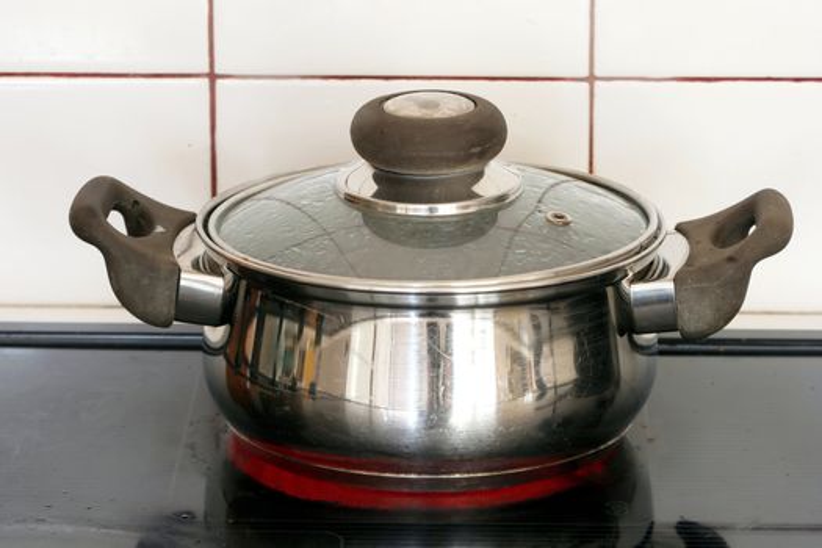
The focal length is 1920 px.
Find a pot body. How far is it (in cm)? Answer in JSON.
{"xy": [428, 384], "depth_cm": 80.9}
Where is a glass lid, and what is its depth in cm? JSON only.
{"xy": [429, 215], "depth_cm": 85.7}
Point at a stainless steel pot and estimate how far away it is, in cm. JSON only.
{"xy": [428, 298], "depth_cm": 79.7}
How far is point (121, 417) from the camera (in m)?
0.952
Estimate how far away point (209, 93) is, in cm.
105.4
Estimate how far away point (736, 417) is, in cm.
95.4
